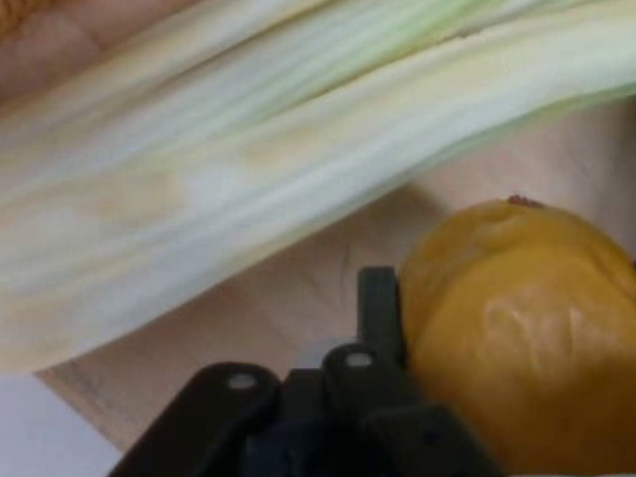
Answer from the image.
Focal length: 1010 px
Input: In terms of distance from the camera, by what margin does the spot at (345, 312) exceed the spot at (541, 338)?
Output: 92 millimetres
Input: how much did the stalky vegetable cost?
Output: can't tell from the photo
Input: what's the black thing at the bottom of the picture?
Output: it looks like the robot's own gripper.
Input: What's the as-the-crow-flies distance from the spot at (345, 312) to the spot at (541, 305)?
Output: 95 millimetres
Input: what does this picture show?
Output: a black gripper is next to a wrinkled, round yellow-orange fruit or vegetable, with a pale green and white stalky vegetable lying on a wooden board.
